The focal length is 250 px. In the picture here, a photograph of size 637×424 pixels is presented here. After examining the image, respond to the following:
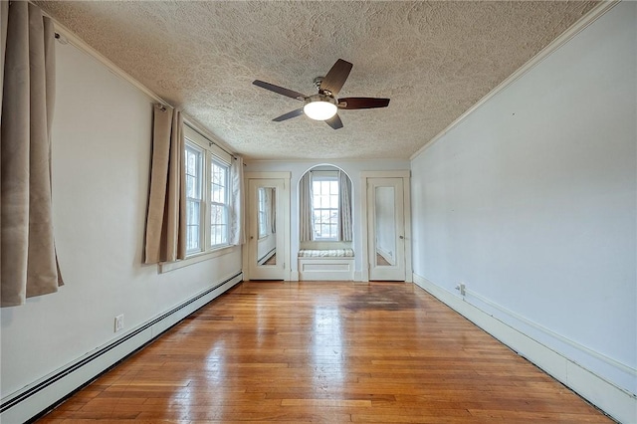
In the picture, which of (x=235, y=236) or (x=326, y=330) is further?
(x=235, y=236)

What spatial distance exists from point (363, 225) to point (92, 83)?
4173mm

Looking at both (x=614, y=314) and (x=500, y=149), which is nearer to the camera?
(x=614, y=314)

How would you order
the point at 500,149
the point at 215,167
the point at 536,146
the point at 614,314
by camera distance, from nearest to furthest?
the point at 614,314, the point at 536,146, the point at 500,149, the point at 215,167

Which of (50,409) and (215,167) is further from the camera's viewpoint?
(215,167)

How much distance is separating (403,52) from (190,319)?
3.45 m

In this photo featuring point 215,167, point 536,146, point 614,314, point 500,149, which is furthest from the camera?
point 215,167

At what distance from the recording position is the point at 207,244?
367 cm

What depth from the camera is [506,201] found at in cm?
236

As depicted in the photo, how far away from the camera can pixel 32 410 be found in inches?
57.9

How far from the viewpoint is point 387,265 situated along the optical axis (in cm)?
498

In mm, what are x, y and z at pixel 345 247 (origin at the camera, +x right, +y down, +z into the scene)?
(676, 872, 6293)

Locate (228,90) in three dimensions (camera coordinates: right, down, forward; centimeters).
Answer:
(-85, -115, 240)

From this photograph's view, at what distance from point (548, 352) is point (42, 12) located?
402 cm

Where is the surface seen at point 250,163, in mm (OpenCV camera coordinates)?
(-1373, -972, 5133)

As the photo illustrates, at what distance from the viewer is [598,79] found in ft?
5.15

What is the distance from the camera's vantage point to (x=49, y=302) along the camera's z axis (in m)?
1.58

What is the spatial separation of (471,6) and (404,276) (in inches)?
168

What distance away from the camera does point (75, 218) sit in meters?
1.74

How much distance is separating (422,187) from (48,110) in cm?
444

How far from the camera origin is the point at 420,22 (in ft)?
5.23

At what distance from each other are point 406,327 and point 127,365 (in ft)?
8.52
